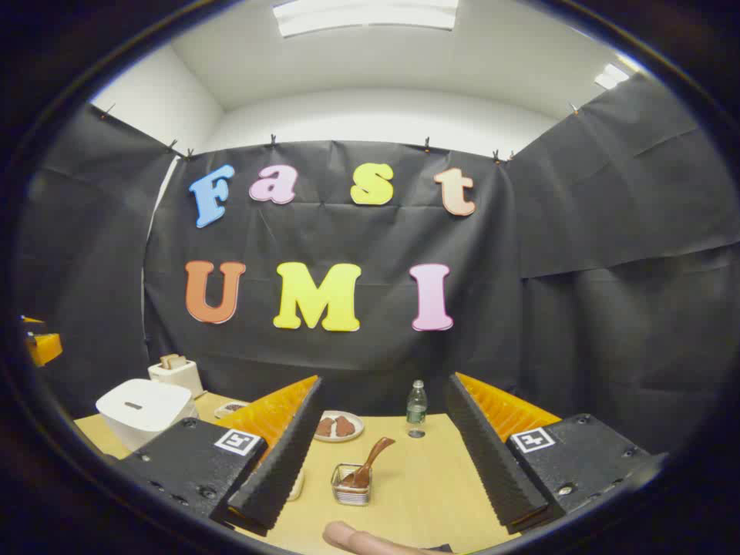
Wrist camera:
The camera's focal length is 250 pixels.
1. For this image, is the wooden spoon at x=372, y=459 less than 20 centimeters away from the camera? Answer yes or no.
No
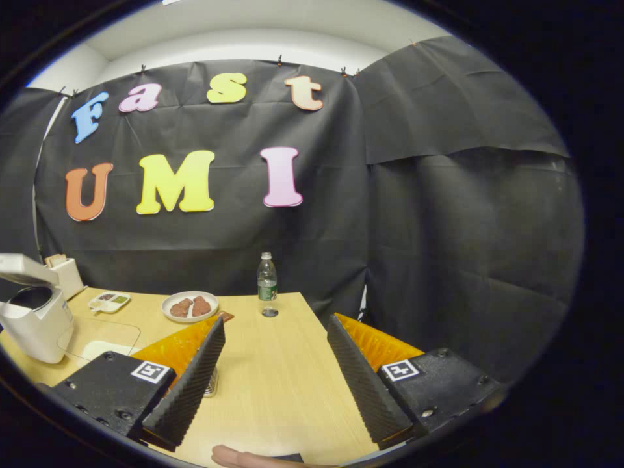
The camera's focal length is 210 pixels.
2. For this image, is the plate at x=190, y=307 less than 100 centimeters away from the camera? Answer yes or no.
Yes
